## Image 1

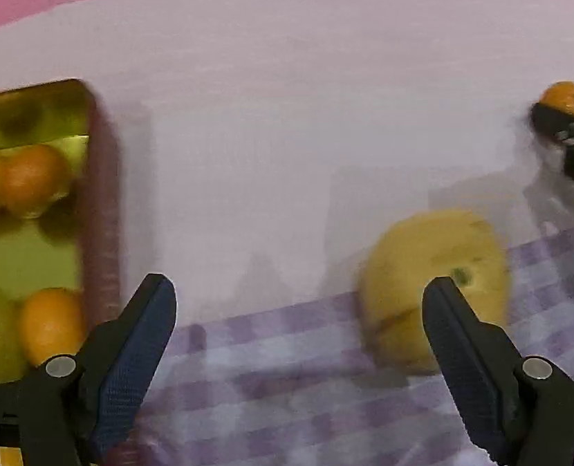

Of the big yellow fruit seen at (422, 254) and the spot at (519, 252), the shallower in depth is the big yellow fruit seen at (422, 254).
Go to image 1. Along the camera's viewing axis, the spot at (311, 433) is 0.174 metres out.
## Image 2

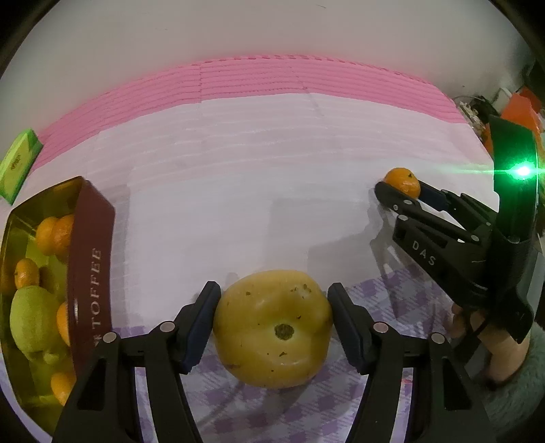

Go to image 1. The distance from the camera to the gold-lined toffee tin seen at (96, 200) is 0.165 metres.
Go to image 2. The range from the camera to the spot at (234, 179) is 0.177 metres.
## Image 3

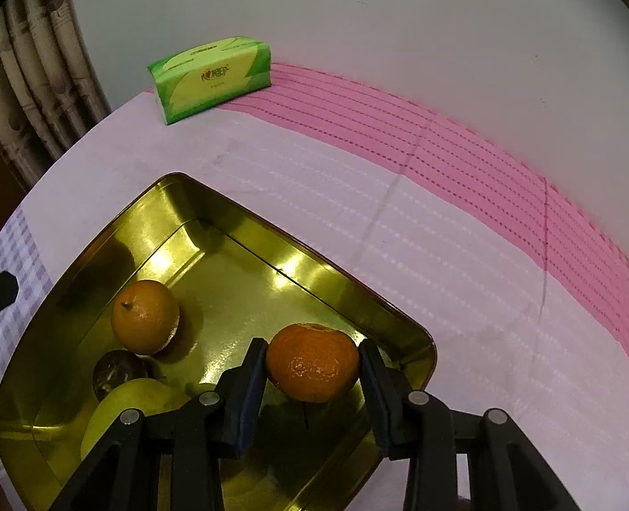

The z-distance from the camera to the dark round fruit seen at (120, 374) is 0.109 metres.
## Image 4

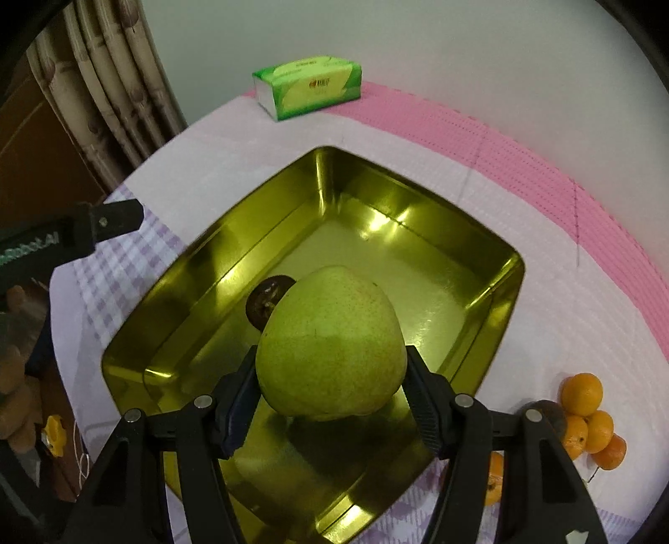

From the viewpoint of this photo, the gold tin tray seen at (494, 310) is 0.149 metres away.
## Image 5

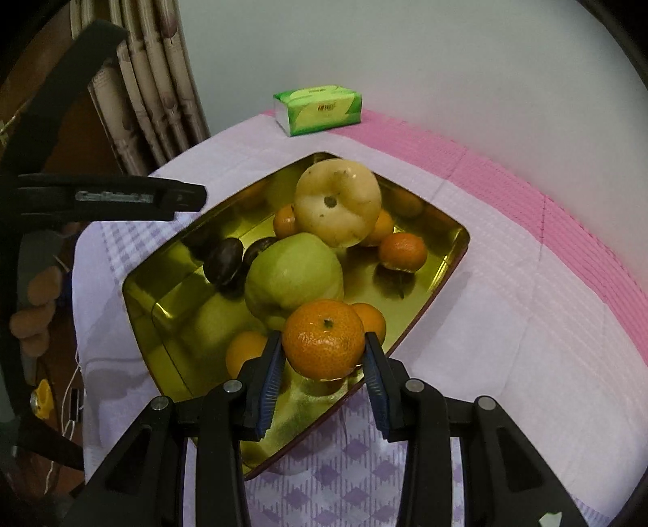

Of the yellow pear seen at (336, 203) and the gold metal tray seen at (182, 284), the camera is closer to the yellow pear.
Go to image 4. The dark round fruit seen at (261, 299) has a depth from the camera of 0.155 metres.
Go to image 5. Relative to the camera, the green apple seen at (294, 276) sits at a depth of 0.151 metres.
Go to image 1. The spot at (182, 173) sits 0.216 metres from the camera.
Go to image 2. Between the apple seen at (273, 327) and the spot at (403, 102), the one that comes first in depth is the apple seen at (273, 327).
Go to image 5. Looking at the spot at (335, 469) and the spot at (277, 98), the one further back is the spot at (277, 98).
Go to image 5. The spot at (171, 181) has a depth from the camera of 0.117 metres.
